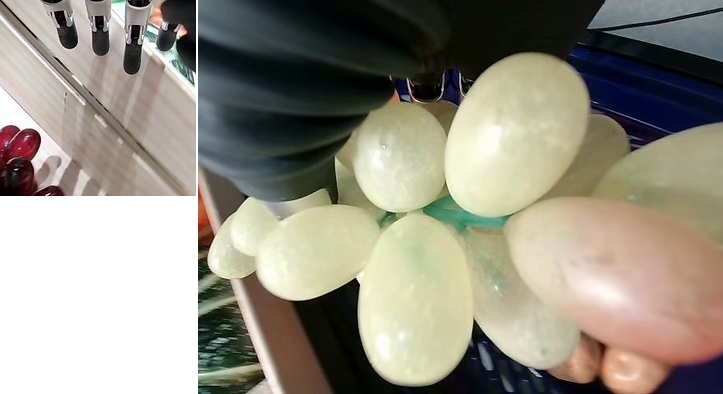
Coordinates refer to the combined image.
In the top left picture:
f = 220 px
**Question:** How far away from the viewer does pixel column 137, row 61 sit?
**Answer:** 166 mm

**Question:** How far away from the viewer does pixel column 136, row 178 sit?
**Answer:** 224 mm

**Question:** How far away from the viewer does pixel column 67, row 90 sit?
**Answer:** 225 mm

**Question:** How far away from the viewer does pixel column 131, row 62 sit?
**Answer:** 171 mm

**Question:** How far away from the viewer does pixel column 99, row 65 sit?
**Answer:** 194 mm

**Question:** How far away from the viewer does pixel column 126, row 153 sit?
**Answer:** 219 mm

